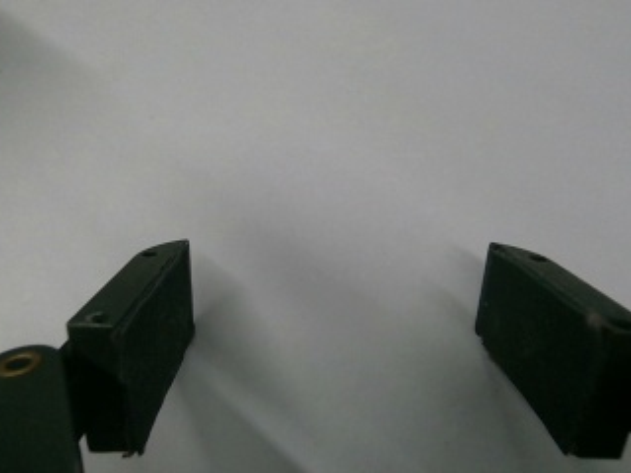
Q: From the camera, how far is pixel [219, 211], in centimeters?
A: 10.5 centimeters
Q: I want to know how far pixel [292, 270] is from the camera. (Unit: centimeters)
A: 9.7 centimeters
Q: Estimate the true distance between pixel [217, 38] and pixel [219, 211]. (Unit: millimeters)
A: 87 millimeters
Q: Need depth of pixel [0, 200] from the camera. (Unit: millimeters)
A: 105 millimeters
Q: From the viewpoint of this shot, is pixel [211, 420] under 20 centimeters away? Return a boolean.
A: True
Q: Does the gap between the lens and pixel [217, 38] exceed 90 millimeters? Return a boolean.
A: True
